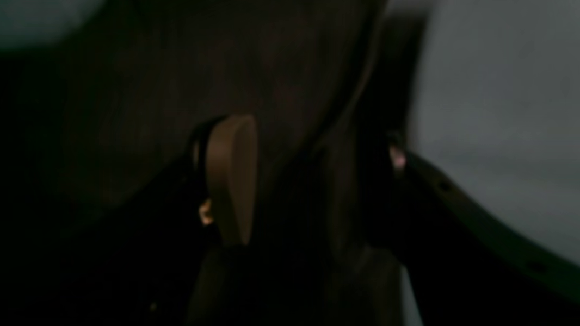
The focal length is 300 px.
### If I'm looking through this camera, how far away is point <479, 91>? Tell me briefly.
Around 155 mm.

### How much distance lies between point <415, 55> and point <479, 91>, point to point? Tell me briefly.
About 39 mm.

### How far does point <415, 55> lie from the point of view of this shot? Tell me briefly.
Somewhere near 159 mm.

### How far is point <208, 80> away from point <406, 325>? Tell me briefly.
~161 mm

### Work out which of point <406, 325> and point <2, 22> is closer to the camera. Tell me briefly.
It's point <406, 325>.

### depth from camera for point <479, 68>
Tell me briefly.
The camera is 154 mm from point <479, 68>.

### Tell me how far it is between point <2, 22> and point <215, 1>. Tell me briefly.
Estimated: 180 mm.

